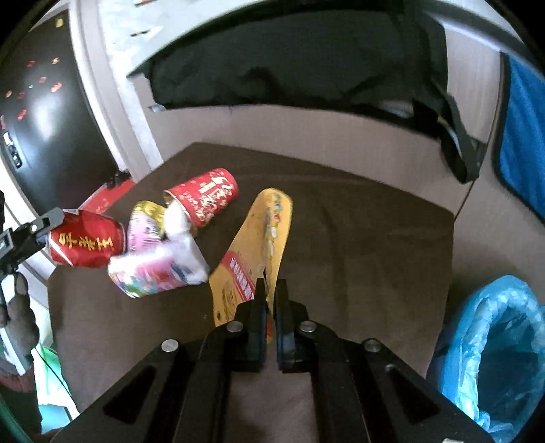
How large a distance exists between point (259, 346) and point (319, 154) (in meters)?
0.323

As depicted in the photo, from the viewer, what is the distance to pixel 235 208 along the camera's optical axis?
0.971 feet

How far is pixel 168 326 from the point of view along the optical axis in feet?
0.625

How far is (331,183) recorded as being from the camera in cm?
29.9

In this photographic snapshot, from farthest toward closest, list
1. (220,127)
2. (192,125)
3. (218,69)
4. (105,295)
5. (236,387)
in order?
(192,125) → (220,127) → (218,69) → (105,295) → (236,387)

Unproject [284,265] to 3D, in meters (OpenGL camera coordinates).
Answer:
(0.014, -0.037, -0.222)

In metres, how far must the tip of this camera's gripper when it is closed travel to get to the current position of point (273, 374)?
0.090

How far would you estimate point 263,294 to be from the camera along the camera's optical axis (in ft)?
0.330

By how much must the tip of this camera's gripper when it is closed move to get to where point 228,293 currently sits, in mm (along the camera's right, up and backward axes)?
(-39, -19, -48)

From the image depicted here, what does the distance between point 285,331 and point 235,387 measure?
126 mm

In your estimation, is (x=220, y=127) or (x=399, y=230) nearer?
(x=399, y=230)

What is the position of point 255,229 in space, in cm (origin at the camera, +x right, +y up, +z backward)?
(-1.1, 0.1, -15.1)

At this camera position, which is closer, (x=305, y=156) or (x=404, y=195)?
(x=404, y=195)

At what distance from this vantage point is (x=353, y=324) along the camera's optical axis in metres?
0.168

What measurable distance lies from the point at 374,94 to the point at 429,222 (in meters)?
0.183

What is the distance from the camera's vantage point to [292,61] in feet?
0.728

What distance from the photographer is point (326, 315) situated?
0.179 meters

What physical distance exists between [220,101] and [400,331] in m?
0.464

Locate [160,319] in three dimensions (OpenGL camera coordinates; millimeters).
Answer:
(-124, -100, -197)

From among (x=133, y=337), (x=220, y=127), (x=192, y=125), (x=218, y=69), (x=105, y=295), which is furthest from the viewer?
(x=192, y=125)

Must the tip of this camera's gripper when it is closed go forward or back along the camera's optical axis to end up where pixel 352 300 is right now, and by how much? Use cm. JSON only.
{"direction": "forward", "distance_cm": 5.5}

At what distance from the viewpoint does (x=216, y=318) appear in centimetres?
18.6

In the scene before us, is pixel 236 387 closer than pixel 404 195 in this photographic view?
Yes

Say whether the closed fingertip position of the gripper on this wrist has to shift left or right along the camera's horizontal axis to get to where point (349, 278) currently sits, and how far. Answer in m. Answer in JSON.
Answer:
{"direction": "right", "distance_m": 0.079}

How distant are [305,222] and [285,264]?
0.064 metres

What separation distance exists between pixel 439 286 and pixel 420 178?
0.510 feet

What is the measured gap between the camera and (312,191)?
0.964 feet
